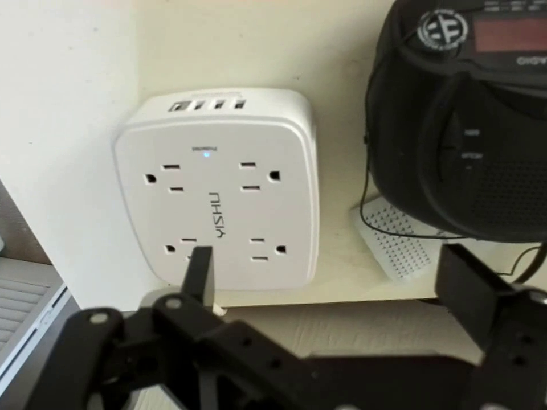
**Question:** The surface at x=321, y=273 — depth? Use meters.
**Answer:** 0.289

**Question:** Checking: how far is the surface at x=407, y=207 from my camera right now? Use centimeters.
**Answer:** 20.0

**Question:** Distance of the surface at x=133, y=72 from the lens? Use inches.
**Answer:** 8.6

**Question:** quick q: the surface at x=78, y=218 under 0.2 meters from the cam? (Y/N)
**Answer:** N.

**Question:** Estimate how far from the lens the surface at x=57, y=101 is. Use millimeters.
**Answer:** 232

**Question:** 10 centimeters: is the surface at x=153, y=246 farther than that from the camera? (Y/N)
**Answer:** Y.

